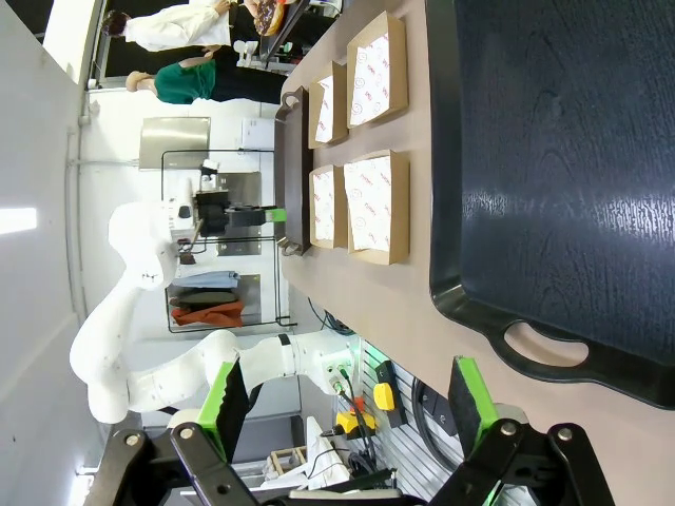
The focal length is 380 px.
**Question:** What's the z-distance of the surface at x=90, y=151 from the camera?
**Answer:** 3.31 m

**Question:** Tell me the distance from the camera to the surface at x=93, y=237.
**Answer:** 3.47 m

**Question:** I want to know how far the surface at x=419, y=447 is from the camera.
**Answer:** 0.71 m

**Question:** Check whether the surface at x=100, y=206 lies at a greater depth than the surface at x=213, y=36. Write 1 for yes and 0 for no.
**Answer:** 1

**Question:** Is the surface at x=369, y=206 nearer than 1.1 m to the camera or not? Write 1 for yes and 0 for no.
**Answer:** 1

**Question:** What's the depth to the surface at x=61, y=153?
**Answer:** 2.82 m

